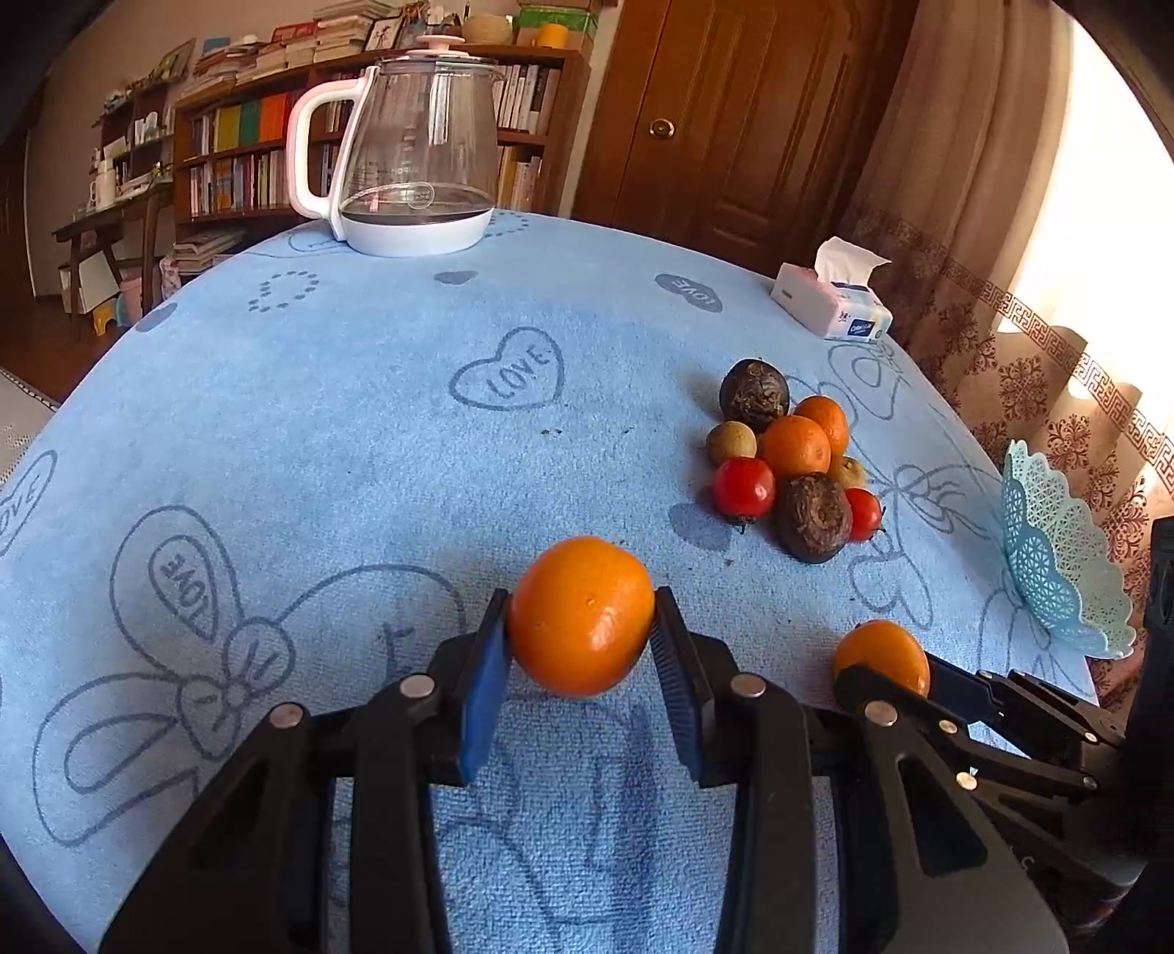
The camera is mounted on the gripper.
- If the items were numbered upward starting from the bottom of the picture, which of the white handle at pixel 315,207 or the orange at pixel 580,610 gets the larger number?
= the white handle
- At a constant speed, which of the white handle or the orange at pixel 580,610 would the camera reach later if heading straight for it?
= the white handle
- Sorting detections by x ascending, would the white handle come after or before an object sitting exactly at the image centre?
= before
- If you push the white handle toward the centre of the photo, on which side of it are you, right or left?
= left
